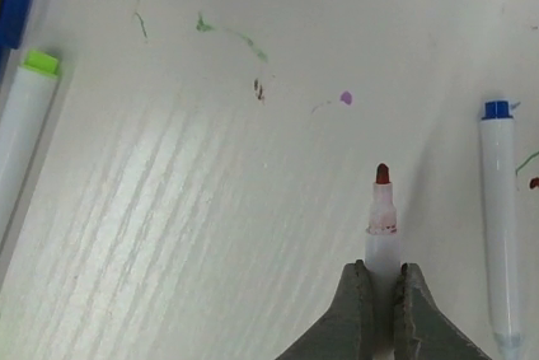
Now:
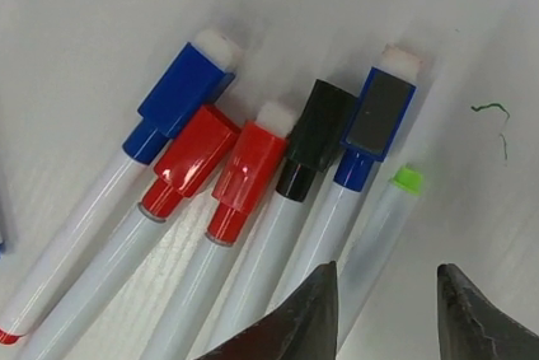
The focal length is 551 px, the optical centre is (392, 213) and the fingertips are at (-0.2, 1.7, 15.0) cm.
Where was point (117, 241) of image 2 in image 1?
out of view
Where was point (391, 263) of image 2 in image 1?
[48, 152]
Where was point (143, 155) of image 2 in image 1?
out of view
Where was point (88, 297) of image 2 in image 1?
out of view
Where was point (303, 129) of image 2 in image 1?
out of view
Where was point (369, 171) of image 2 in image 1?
out of view
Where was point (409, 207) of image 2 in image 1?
[49, 90]
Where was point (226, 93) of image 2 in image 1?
out of view
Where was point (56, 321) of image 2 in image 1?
out of view
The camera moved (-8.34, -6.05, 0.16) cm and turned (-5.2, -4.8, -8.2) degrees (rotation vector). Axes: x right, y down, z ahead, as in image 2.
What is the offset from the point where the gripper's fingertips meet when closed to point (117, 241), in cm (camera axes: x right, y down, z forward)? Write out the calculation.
Same point in image 1: out of view, so can't triangulate
Estimated depth ≈ 15.6 cm
Right of the camera = (x - centre x) · depth / focal length = (117 - 392) · 15.6 / 551 = -7.8 cm
Down from the camera = (y - centre y) · depth / focal length = (241 - 213) · 15.6 / 551 = 0.8 cm
Offset = (right, down, depth) - fingertips = (-7.8, 0.8, 15.6) - (-0.2, 1.7, 15.0) = (-7.6, -0.9, 0.6) cm
Would closing now pinch that exact spot? no
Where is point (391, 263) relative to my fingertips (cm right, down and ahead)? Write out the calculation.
Same point in image 1: (48, 152)
Lens distortion: small
Without the rotation = (48, 152) rotated by (5.2, 4.8, 8.2) degrees = (119, 61)
Parallax in x = 119 - 391 = -272 px
Pixels from centre = 119 - 392 = -273 px
Depth = (focal length · move right - pixels from centre · move ahead) / parallax = (551 · (-8.34) - (-273) · 0.16) / (-272) = (-4595.34 - (-43.68)) / (-272) = -4551.66 / (-272) = 16.7 cm
Right of the camera = (x - centre x) · depth / focal length = (391 - 392) · 16.7 / 551 = 0.0 cm
Down from the camera = (y - centre y) · depth / focal length = (263 - 213) · 16.7 / 551 = 1.5 cm
Offset = (right, down, depth) - fingertips = (0.0, 1.5, 16.7) - (-0.2, 1.7, 15.0) = (0.2, -0.2, 1.7) cm
Would closing now pinch that exact spot? maybe
